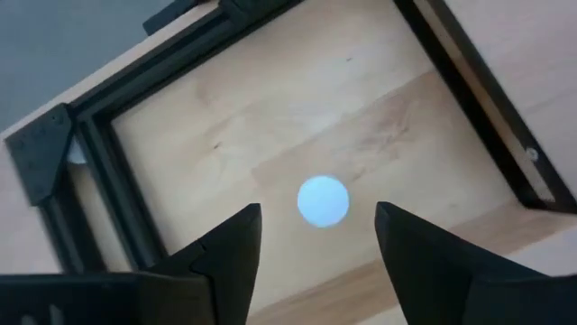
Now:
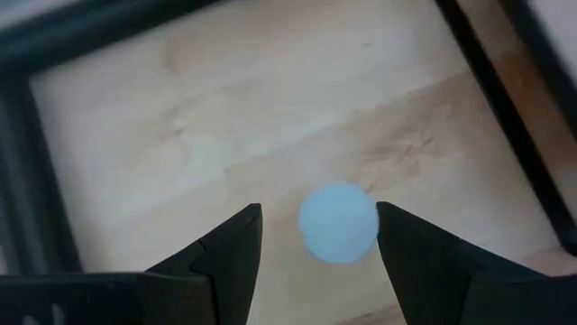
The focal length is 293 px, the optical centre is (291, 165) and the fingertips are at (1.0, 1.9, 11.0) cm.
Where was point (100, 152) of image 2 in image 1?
[165, 166]
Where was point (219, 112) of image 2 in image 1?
[243, 127]
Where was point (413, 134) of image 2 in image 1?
[391, 126]
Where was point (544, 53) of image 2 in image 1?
[474, 59]
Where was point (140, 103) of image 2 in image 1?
[186, 128]
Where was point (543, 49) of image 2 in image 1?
[472, 56]
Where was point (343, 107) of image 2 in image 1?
[335, 111]
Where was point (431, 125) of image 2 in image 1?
[405, 118]
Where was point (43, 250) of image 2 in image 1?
[141, 237]
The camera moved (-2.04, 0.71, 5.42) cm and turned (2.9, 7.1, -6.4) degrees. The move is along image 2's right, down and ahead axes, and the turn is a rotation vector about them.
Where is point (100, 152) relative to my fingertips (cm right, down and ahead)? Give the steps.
Same point in image 1: (165, 166)
Lens distortion: small
With the camera's turn undone = (165, 166) rotated by (-2.9, -7.1, 6.4) degrees = (119, 164)
Shift in x = 119 - 100 = 19 px
Pixels from centre = 119 - 291 = -172 px
Depth = (focal length × move right - pixels from centre × move ahead) / shift = (293 × (-2.04) - (-172) × 5.42) / 19 = (-597.72 - (-932.24)) / 19 = 334.52 / 19 = 17.6 cm
Right of the camera = (x - centre x) × depth / focal length = (100 - 291) × 17.6 / 293 = -11.5 cm
Down from the camera = (y - centre y) × depth / focal length = (152 - 165) × 17.6 / 293 = -0.8 cm
From the fingertips = (right, down, depth) - fingertips = (-11.5, -0.8, 17.6) - (1.0, 1.9, 11.0) = (-12.5, -2.7, 6.6) cm
Between the fingers? no
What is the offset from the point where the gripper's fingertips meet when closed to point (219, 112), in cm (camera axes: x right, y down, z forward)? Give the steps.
Same point in image 1: (243, 127)
Lens distortion: small
With the camera's turn undone = (243, 127) rotated by (-2.9, -7.1, 6.4) degrees = (209, 134)
Shift in y = 134 - 112 = 22 px
Pixels from centre = 134 - 165 = -31 px
Depth = (focal length × move down - pixels from centre × move ahead) / shift = (293 × 0.71 - (-31) × 5.42) / 22 = (208.03 - (-168.02)) / 22 = 376.05 / 22 = 17.1 cm
Right of the camera = (x - centre x) × depth / focal length = (219 - 291) × 17.1 / 293 = -4.2 cm
Down from the camera = (y - centre y) × depth / focal length = (112 - 165) × 17.1 / 293 = -3.1 cm
From the fingertips = (right, down, depth) - fingertips = (-4.2, -3.1, 17.1) - (1.0, 1.9, 11.0) = (-5.2, -5.0, 6.1) cm
Between the fingers? no
